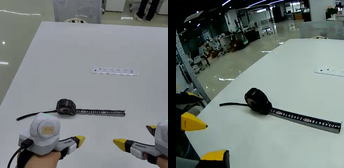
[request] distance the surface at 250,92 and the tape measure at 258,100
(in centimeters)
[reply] The surface at 250,92 and the tape measure at 258,100 sit about 3.9 cm from each other.
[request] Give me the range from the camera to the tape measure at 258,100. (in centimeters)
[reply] From the lens, the tape measure at 258,100 is about 38.5 cm away.
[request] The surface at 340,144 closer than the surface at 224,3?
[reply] yes
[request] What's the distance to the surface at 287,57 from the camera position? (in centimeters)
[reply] The surface at 287,57 is at a depth of 74.9 cm.
